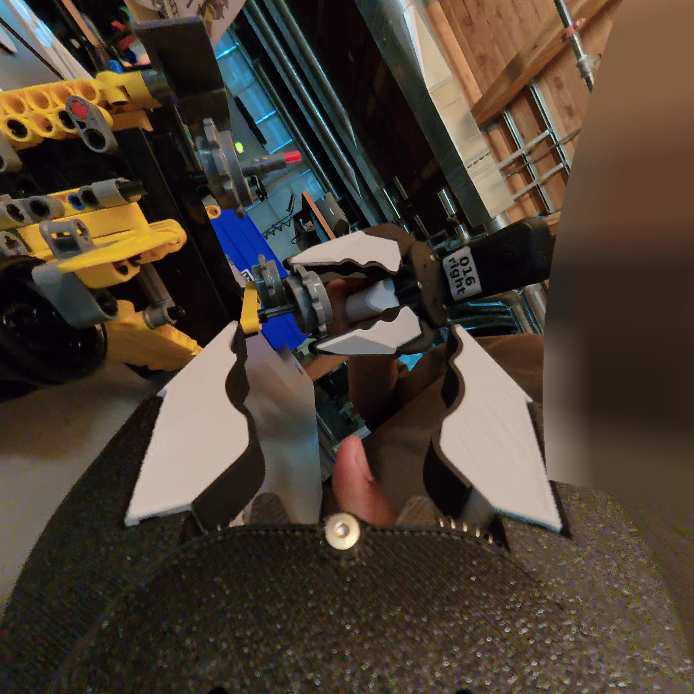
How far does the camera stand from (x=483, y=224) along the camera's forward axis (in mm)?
2828

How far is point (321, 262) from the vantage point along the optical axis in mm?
159

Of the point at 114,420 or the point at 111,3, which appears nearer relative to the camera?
the point at 114,420

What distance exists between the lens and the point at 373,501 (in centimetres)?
18.3

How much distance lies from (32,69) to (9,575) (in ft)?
1.55

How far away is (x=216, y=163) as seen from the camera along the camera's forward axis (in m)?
0.12

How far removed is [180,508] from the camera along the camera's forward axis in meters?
0.06

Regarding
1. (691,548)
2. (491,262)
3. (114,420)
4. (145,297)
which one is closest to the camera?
(145,297)

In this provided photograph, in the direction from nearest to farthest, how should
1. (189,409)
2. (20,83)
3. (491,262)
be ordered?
(189,409) → (491,262) → (20,83)

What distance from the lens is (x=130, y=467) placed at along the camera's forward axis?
0.07m

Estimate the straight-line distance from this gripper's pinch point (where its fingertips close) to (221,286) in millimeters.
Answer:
68

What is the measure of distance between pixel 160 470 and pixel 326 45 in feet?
19.48

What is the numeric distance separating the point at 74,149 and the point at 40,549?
12.8 centimetres

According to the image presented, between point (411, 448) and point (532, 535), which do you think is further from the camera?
point (411, 448)

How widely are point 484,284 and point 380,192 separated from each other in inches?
200.95

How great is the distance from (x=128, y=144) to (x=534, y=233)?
223 millimetres

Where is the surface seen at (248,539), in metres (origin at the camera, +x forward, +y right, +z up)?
(0.051, -0.017, -0.034)

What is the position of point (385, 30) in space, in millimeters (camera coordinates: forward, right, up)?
(2367, 310, 2572)

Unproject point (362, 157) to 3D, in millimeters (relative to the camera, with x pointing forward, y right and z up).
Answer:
(4520, 233, 2937)

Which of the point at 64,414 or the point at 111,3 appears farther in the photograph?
the point at 111,3

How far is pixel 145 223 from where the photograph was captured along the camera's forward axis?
0.10 meters

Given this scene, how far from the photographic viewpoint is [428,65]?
2.30 meters

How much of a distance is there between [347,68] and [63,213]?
547.3cm

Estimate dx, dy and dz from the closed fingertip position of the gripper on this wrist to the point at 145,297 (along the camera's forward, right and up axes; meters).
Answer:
(-0.049, -0.072, 0.003)

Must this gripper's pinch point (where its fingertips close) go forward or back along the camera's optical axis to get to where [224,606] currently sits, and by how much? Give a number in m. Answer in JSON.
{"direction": "back", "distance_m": 0.109}

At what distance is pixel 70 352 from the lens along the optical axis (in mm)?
73

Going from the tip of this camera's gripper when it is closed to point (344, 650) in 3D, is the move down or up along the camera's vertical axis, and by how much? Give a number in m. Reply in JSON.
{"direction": "down", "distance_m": 0.056}
